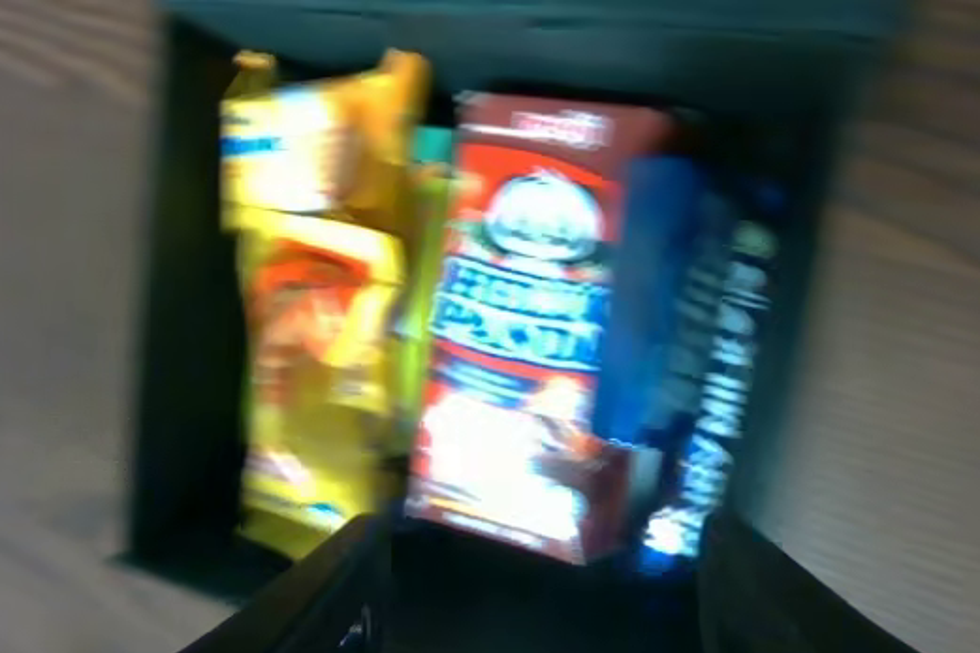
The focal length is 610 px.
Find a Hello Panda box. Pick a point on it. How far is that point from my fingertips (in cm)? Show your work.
Where the fingertips would meet: at (534, 560), depth ≈ 9.5 cm
Hello Panda box: at (518, 473), depth ≈ 19.1 cm
Ahead = object depth - fingertip depth = 19.1 - 9.5 = 9.6 cm
Right of the fingertips ≈ -0.5 cm
Down from the fingertips ≈ 0.8 cm
Total distance = sqrt(ahead^2 + right^2 + down^2) = sqrt(9.6^2 + (-0.5)^2 + 0.8^2) = 9.6 cm
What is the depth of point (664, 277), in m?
0.16
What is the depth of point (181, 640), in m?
0.30
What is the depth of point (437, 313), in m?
0.19
